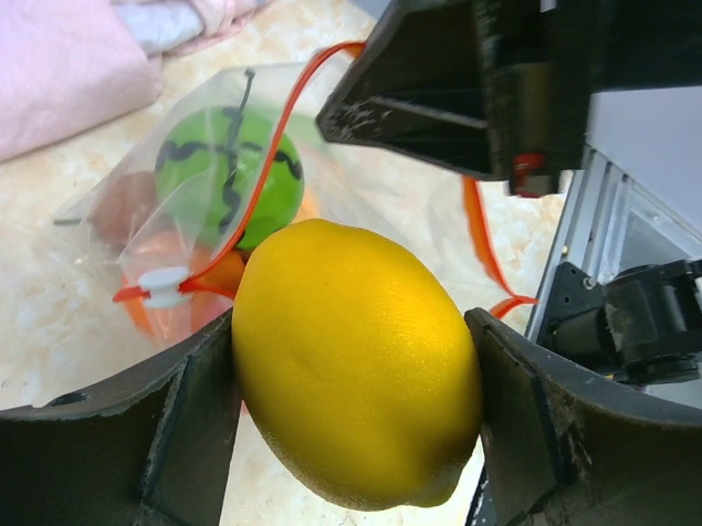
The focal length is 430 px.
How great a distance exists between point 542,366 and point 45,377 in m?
0.303

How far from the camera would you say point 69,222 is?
315 millimetres

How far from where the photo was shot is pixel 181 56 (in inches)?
15.98

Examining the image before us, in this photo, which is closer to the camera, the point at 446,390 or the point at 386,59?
the point at 446,390

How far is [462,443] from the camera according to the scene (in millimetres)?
104

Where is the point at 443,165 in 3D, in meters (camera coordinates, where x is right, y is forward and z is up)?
(0.035, 0.161, 0.037)

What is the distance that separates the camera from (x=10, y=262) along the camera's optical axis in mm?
292

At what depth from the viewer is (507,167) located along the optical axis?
0.135 metres

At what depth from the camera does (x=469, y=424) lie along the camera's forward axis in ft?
0.346

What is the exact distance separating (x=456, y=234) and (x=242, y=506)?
12.12 inches

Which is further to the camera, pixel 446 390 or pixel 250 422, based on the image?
pixel 250 422

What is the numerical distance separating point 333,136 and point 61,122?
25.2 centimetres

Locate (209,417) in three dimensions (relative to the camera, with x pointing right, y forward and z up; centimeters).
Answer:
(-3.5, 10.6, -3.8)

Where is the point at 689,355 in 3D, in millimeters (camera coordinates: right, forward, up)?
(241, 300, -66)

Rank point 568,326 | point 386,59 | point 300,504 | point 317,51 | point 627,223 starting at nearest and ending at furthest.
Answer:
point 386,59 < point 300,504 < point 568,326 < point 317,51 < point 627,223

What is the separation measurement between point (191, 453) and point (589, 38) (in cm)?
12.7

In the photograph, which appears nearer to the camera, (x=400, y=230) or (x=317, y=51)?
(x=400, y=230)

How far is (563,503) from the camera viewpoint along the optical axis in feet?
0.251

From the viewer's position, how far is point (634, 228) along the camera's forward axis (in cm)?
55.8

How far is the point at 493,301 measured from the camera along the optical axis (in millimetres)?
430

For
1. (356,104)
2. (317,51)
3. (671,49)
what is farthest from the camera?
(317,51)

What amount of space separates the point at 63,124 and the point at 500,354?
34.9 cm

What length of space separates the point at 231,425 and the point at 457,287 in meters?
0.327
